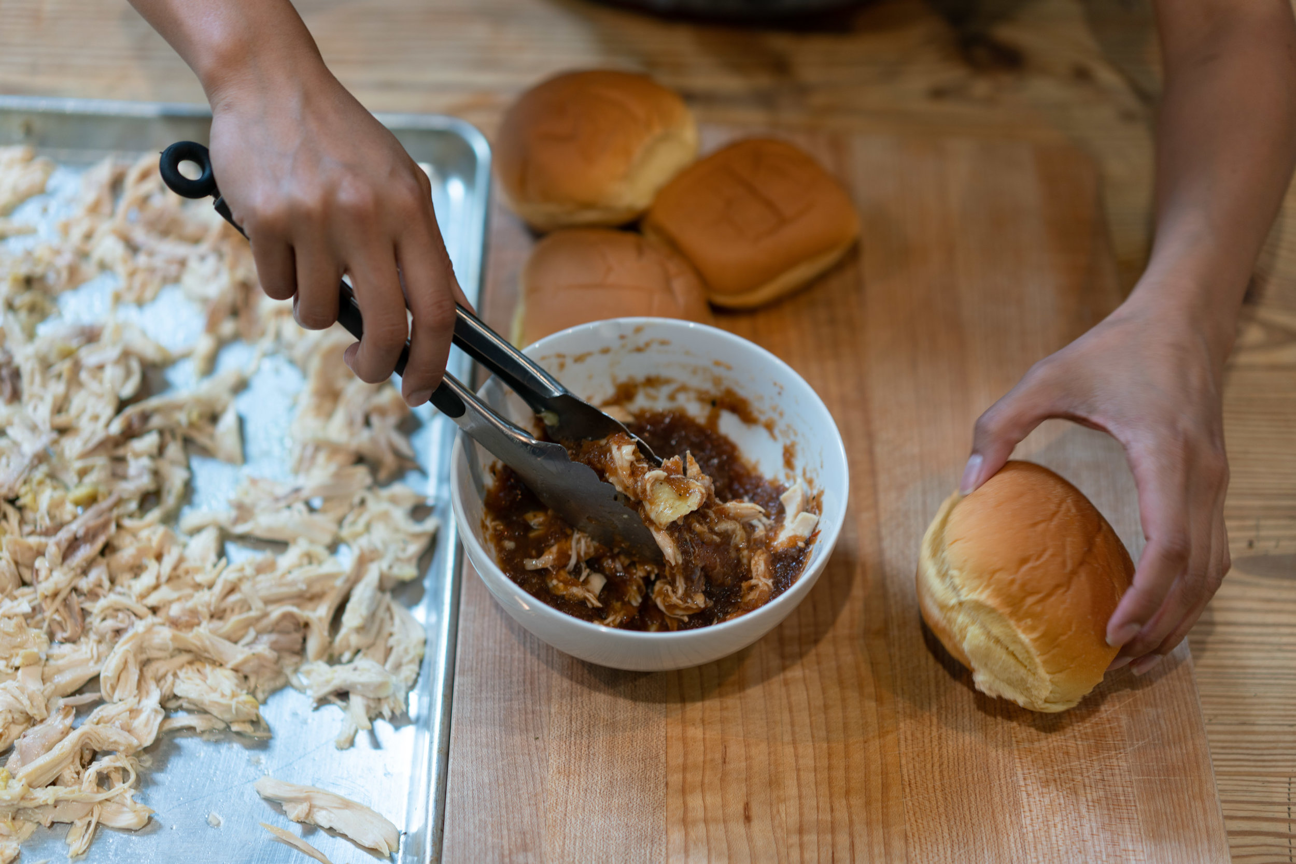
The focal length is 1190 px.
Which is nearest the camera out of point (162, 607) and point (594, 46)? Point (162, 607)
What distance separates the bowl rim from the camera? 426 millimetres
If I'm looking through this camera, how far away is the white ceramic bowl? 525 millimetres
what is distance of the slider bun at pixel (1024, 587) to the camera 447 millimetres
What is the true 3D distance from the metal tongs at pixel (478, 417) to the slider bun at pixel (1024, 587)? 215 millimetres
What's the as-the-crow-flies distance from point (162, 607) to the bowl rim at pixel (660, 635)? 223 millimetres
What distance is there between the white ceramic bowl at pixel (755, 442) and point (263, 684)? 230 millimetres
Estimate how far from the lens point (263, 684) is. 491 millimetres
